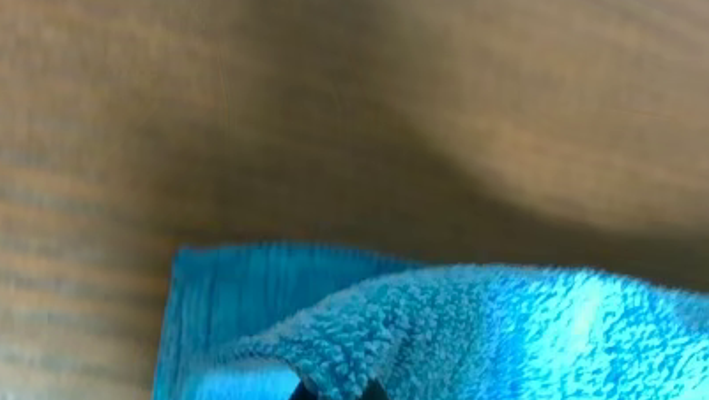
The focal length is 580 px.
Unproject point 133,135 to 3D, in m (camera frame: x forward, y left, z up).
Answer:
(0.163, 0.064, 0.019)

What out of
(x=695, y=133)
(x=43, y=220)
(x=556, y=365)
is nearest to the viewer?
(x=43, y=220)

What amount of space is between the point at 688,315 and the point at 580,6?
12.3 cm

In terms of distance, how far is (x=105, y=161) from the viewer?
159 millimetres

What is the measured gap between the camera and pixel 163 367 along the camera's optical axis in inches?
6.21

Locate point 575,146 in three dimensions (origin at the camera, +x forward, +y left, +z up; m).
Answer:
(0.219, -0.083, 0.020)

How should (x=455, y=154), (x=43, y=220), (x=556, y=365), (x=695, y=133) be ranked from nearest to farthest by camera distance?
(x=43, y=220) < (x=556, y=365) < (x=455, y=154) < (x=695, y=133)

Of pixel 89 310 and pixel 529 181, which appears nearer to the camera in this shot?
pixel 89 310

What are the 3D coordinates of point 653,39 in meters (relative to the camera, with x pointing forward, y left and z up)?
(0.240, -0.123, 0.066)

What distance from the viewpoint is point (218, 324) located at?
0.537 feet

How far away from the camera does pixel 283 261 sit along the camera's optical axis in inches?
6.80

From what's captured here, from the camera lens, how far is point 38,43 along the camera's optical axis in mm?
156

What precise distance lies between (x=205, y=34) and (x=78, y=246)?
7.3 centimetres

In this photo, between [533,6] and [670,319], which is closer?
[670,319]

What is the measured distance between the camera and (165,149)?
0.542 ft

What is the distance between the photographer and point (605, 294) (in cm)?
17.3

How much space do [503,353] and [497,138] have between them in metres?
0.077

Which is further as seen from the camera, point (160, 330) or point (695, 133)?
point (695, 133)

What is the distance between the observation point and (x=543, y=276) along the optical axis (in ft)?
0.551

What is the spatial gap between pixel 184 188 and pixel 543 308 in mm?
110

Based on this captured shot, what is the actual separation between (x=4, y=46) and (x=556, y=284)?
16.8cm

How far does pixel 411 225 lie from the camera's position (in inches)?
7.51

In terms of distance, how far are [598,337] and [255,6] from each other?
0.481 ft
